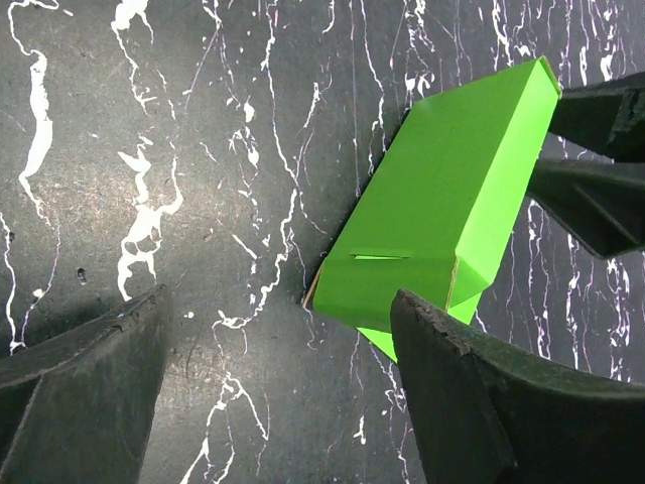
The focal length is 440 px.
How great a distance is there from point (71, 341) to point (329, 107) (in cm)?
19.1

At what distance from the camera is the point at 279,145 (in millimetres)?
224

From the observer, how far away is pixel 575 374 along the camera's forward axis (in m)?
0.078

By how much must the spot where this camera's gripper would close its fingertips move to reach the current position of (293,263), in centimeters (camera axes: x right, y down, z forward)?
(-0.1, -0.8, 7.7)

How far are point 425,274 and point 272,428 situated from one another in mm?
108

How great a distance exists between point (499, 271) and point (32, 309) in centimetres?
30.5

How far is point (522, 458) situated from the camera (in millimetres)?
70

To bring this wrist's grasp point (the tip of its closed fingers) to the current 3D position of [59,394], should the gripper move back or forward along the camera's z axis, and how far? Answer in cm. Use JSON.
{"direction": "back", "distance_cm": 7.6}

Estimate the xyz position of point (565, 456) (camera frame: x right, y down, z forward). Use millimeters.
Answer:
(33, 29, 61)

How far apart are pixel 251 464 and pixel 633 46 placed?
1.956 feet

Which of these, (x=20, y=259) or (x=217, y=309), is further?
(x=217, y=309)

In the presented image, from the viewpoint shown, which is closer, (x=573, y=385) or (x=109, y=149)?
(x=573, y=385)

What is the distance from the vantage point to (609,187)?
0.235m

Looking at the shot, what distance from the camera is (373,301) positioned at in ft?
0.645

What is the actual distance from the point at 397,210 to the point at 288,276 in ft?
0.209

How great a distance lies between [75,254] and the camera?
0.534 feet

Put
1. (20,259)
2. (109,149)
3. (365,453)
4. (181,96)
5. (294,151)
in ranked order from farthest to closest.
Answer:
(365,453) > (294,151) > (181,96) > (109,149) > (20,259)

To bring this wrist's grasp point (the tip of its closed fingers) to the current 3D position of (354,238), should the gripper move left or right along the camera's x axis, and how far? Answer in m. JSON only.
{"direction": "right", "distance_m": 0.030}

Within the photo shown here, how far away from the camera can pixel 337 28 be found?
25.1 centimetres

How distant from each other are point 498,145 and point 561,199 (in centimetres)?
8.0

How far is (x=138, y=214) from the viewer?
0.586 feet

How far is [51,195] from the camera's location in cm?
15.9

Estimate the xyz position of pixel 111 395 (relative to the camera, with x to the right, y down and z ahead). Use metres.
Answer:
(-0.048, 0.035, 0.094)

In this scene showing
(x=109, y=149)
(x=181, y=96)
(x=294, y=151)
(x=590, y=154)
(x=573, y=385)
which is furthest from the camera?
(x=590, y=154)

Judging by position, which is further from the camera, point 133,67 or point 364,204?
point 364,204

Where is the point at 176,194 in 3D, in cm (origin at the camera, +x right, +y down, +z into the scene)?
(-6.5, -2.1, 18.9)

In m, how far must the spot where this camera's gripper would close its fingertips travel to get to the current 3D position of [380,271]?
0.064
